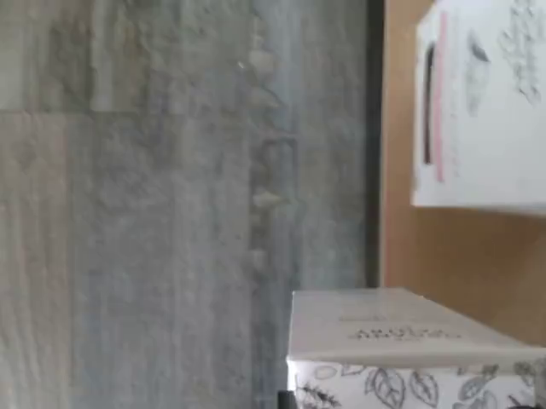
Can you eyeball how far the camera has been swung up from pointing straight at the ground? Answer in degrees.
2
